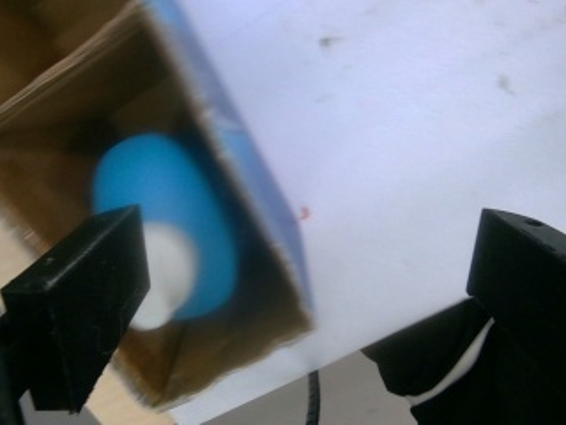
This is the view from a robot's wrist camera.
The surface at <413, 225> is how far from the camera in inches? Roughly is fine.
13
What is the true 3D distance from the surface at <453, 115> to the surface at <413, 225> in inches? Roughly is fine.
4
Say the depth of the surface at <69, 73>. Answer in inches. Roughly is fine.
6
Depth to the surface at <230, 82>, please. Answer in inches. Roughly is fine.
12
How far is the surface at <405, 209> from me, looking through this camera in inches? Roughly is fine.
13
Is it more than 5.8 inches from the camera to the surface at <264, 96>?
yes
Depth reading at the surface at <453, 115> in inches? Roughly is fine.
12
